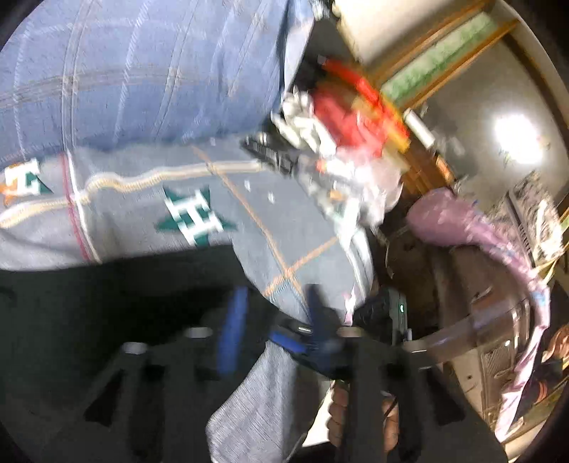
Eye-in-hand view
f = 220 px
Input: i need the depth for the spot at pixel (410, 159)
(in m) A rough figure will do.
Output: roughly 0.94 meters
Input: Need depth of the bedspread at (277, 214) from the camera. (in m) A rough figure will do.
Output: roughly 0.36 meters
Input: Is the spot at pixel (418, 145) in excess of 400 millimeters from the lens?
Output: yes
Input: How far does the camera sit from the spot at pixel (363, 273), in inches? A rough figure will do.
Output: roughly 19 inches
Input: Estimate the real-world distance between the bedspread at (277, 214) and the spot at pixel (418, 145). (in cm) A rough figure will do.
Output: roughly 102 centimeters
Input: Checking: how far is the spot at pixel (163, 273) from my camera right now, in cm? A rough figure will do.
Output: roughly 18 centimeters
